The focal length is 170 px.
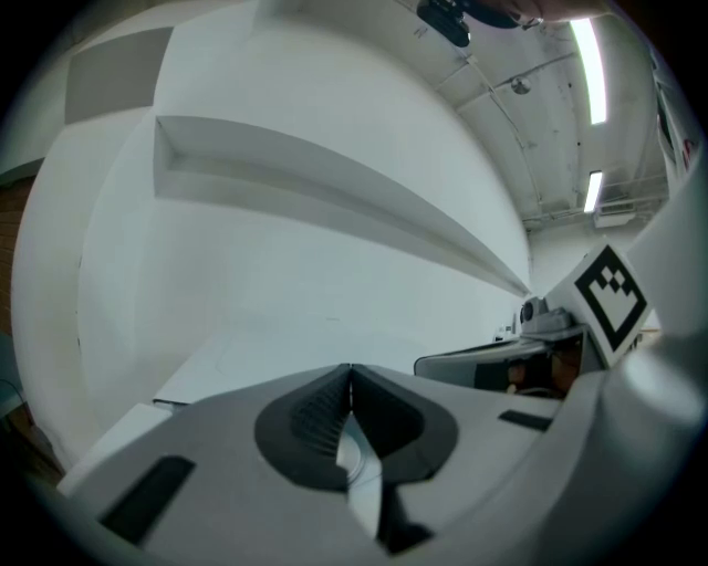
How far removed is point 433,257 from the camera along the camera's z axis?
806mm

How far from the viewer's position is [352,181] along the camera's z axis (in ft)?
1.607

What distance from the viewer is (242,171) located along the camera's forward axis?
38.4cm

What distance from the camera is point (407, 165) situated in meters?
0.505

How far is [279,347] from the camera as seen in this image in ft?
1.375

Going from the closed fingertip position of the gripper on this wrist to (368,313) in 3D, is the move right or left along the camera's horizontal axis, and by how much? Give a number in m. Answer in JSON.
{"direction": "right", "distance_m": 0.045}

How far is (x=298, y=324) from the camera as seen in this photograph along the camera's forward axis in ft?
1.487

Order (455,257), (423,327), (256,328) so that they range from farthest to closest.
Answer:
(455,257)
(423,327)
(256,328)

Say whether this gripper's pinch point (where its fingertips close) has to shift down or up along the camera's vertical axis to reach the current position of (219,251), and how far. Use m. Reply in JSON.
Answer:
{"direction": "up", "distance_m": 0.135}

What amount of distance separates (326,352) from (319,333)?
0.066 meters

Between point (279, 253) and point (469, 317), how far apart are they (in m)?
1.217

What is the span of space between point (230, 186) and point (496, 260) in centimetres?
168.1

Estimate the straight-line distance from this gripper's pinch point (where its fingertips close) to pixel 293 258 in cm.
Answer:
41.1

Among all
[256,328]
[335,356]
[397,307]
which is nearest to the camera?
[256,328]

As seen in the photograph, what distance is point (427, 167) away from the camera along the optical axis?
573 mm

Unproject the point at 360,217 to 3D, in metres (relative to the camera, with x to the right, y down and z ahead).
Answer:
(0.023, -0.243, 0.587)

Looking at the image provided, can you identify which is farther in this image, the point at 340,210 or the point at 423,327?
the point at 423,327

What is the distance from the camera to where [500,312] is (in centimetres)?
151.0

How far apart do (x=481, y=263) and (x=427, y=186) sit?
1056 mm

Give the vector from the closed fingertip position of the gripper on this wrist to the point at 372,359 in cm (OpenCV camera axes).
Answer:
(5.9, 22.5, 46.4)

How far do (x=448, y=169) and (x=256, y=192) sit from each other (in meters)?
0.857

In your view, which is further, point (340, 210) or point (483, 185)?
point (483, 185)

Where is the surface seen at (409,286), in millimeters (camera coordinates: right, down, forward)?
(241, 15, 698)

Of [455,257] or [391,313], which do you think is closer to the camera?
[391,313]

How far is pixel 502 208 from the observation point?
1201mm

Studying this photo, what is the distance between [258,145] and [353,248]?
418mm

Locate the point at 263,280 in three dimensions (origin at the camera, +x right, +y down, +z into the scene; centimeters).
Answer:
(-23.9, -0.8, 41.3)
